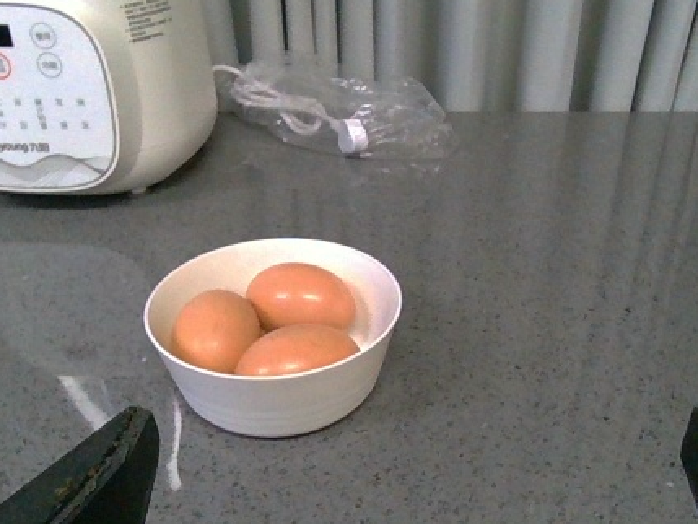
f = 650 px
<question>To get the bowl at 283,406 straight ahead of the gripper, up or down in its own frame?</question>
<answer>down</answer>
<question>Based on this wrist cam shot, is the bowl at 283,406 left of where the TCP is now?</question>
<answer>yes</answer>
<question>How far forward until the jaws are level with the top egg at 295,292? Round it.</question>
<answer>~19 centimeters</answer>
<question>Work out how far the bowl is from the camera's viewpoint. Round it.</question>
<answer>~26 centimeters</answer>
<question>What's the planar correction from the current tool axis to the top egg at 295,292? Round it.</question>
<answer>left 4 centimeters, down 9 centimeters</answer>
